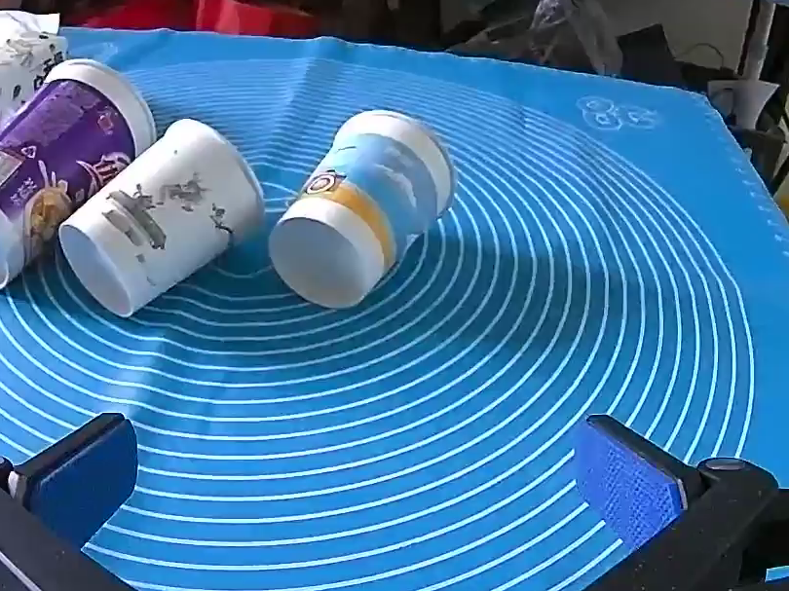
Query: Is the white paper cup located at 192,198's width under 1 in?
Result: no
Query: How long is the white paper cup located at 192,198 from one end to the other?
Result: The longest visible dimension of the white paper cup located at 192,198 is 3.5 in.
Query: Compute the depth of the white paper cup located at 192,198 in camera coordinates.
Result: The white paper cup located at 192,198 has a depth from the camera of 11.9 in.
